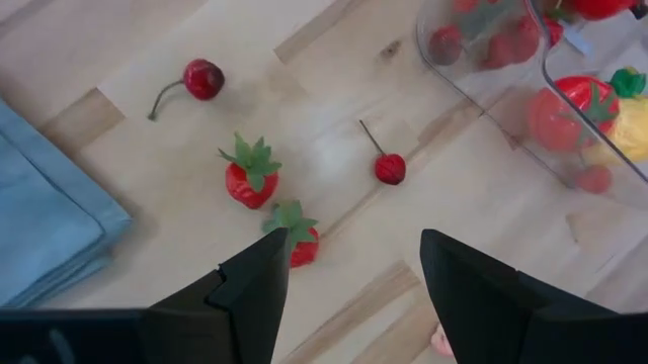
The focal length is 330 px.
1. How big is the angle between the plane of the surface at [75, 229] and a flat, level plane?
Roughly 10°
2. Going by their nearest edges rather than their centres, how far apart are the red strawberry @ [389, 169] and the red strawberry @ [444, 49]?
Roughly 69 mm
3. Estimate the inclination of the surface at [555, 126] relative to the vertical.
Roughly 9°
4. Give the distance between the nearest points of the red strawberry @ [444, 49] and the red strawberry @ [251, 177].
Roughly 135 mm
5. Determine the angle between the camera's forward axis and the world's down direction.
Roughly 17°
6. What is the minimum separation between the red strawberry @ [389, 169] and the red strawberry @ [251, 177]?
Roughly 68 mm
